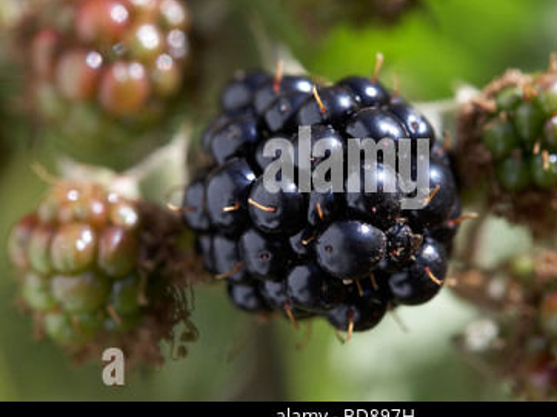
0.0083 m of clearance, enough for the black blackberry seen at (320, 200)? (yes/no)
no
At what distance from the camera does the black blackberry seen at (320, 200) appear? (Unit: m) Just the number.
0.089
